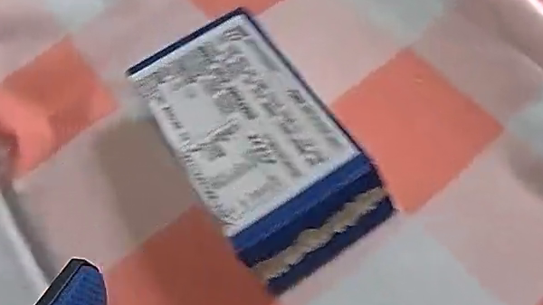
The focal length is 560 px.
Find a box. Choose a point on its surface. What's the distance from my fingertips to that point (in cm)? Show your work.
Where the fingertips would meet: at (340, 265), depth ≈ 12.9 cm
Box: at (259, 123), depth ≈ 20.2 cm
Forward = object depth - fingertip depth = 20.2 - 12.9 = 7.3 cm
Right of the fingertips ≈ -2.9 cm
Down from the fingertips ≈ -3.2 cm
Total distance = √(forward² + right² + down²) = √(7.3² + (-2.9)² + (-3.2)²) = 8.5 cm
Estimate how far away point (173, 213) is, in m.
0.201
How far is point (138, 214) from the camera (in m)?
0.200
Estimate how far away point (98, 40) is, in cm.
24.4
